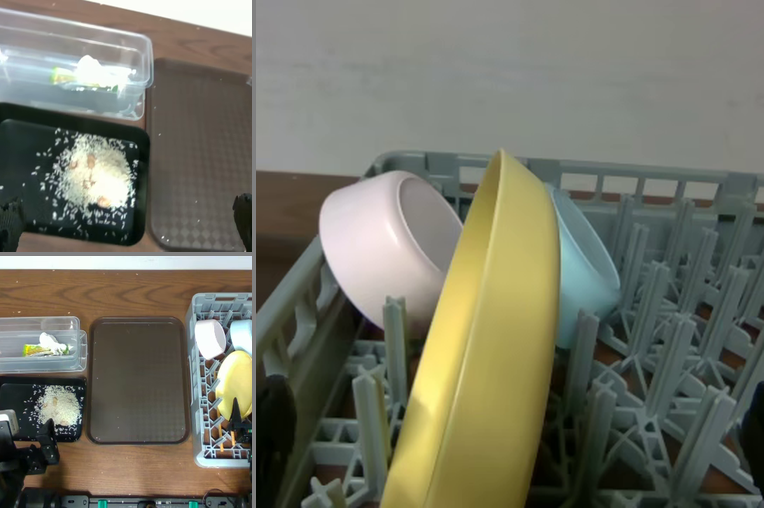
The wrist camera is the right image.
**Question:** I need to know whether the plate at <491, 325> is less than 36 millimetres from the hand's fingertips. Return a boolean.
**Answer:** true

